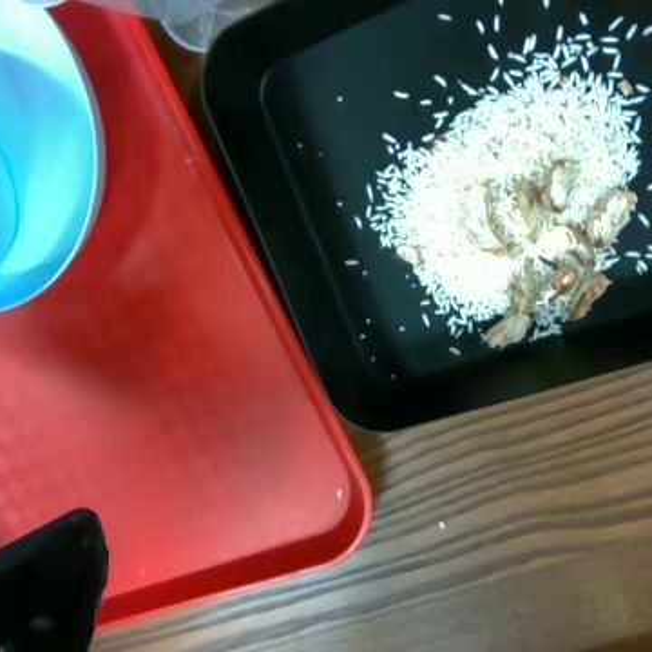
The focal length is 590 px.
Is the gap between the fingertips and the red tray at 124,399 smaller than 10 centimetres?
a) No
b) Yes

a)

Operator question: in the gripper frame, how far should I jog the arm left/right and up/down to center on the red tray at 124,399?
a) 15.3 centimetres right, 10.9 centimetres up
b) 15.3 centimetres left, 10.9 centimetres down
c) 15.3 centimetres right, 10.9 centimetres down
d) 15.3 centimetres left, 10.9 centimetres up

b)

